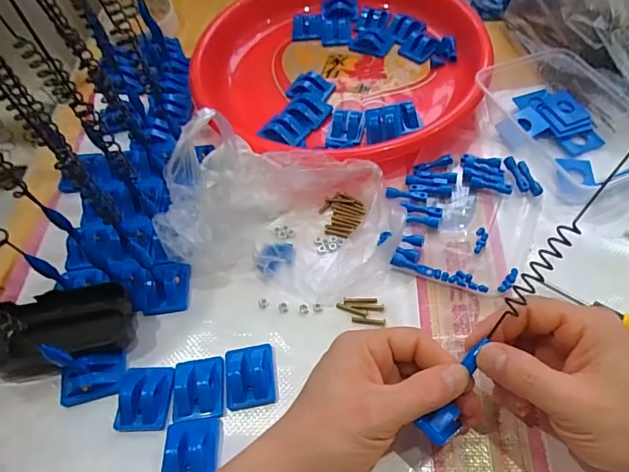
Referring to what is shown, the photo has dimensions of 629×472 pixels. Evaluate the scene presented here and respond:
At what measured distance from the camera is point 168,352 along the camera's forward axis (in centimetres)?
34.6

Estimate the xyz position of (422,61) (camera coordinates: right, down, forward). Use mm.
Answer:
(124, -191, 504)

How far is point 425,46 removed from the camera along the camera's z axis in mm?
507

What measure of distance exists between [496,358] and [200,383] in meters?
0.202

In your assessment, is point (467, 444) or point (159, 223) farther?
point (159, 223)

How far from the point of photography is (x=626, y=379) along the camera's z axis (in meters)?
0.200

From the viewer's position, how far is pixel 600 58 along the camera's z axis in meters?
0.419

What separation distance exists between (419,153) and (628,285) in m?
0.218

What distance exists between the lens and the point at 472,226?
36.9 cm

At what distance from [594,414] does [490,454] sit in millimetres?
86

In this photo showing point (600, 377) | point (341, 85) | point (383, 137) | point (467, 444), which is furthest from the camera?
point (341, 85)

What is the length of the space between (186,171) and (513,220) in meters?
0.268

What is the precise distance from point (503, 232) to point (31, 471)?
384 mm

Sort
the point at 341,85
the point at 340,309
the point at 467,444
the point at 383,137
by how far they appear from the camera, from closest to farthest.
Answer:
1. the point at 467,444
2. the point at 340,309
3. the point at 383,137
4. the point at 341,85

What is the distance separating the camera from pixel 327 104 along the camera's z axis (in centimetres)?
47.2

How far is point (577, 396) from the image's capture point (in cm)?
20.1

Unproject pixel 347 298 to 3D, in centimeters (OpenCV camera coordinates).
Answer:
(2.8, 5.1, 34.7)

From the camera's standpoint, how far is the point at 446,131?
437mm

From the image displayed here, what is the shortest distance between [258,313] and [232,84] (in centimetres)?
26.1

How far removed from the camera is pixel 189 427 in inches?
11.99

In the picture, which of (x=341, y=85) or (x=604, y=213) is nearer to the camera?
(x=604, y=213)

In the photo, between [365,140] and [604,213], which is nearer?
[604,213]

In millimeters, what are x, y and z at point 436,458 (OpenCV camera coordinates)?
(80, 146, 266)
